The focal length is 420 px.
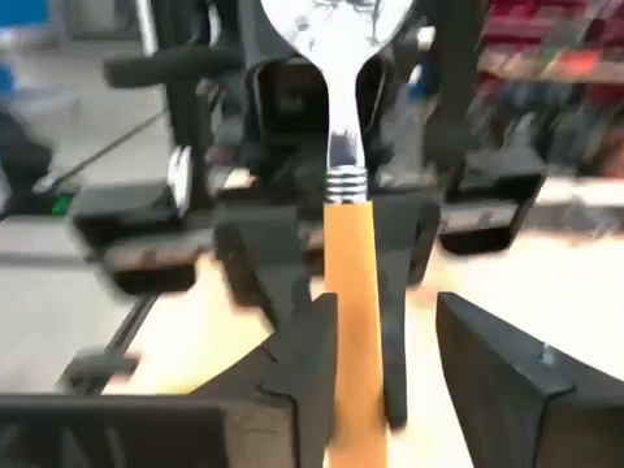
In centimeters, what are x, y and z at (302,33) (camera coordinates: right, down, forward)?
(-0.3, -6.2, 13.1)

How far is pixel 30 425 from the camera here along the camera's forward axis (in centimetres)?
3.7

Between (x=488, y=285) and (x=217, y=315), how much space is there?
0.304m

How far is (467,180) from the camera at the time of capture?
0.185m

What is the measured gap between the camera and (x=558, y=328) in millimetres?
407

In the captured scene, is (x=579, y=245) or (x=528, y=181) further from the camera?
(x=579, y=245)

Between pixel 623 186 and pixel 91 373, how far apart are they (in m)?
0.828

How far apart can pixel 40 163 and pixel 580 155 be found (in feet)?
9.846

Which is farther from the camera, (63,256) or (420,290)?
(63,256)

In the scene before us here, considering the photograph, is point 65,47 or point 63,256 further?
point 65,47

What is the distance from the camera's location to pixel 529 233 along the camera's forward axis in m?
0.570

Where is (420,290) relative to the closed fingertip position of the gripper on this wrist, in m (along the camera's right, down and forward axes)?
(0.103, 0.046, 0.359)

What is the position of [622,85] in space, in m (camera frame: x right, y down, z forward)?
(2.068, -0.995, 2.602)

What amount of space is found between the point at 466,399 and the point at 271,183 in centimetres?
11.1

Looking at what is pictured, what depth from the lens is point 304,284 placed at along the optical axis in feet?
0.468

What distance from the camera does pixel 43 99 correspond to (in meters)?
3.487

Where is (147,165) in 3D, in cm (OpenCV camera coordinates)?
(-112.8, -47.1, 299.5)

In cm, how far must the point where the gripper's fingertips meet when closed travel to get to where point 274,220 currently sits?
6.0

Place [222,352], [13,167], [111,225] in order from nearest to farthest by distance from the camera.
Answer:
[111,225] → [222,352] → [13,167]

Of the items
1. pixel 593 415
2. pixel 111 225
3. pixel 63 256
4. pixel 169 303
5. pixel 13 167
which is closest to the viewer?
pixel 593 415

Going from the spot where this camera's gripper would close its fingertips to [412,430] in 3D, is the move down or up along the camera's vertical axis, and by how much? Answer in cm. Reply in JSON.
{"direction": "down", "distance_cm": 13.4}

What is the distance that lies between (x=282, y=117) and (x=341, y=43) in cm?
4.6

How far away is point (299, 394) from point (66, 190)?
0.671 meters

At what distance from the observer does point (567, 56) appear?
2.768 m

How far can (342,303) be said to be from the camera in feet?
0.363

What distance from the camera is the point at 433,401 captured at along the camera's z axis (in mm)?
340

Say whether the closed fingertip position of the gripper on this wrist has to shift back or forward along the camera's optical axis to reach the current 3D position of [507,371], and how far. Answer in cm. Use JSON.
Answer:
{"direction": "back", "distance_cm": 4.2}
